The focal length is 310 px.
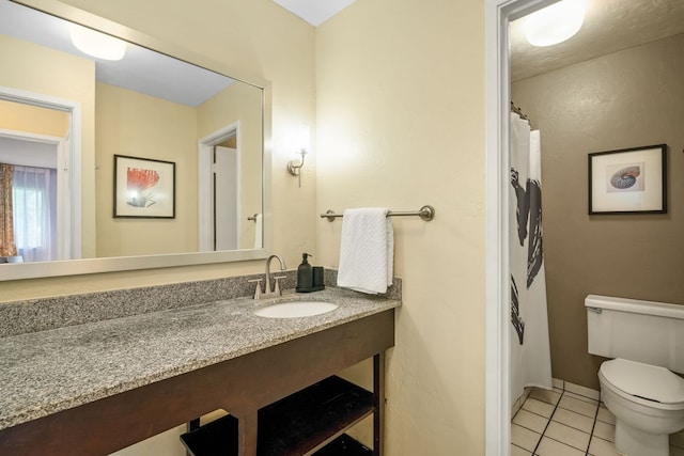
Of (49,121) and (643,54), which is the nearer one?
(49,121)

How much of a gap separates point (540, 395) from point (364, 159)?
2.13m

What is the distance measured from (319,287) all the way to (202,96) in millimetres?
1095

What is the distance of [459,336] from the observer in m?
1.26

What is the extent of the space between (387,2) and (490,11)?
0.56 m

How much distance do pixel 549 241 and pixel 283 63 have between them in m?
2.22

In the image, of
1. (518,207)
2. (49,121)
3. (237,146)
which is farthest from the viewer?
(518,207)

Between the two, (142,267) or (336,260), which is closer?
(142,267)

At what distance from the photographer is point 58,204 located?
108 cm

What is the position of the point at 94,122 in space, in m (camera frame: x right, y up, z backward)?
(-0.93, 0.40, -1.16)

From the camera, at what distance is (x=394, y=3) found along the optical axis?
58.0 inches

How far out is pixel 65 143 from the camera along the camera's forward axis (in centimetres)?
111

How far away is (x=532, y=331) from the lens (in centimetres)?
203

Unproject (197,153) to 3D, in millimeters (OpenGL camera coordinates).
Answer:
(-667, 344, -1423)

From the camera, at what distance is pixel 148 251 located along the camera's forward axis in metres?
1.25

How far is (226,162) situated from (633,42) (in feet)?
8.42

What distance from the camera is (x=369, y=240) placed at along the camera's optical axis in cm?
145

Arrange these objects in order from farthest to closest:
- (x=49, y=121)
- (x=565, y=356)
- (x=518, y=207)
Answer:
1. (x=565, y=356)
2. (x=518, y=207)
3. (x=49, y=121)

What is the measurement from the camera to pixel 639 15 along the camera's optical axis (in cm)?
168

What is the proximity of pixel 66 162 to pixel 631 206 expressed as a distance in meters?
3.00

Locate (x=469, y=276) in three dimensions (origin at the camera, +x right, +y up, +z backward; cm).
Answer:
(51, -19, -123)

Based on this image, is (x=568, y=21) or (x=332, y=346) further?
(x=568, y=21)

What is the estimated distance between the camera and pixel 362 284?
145cm
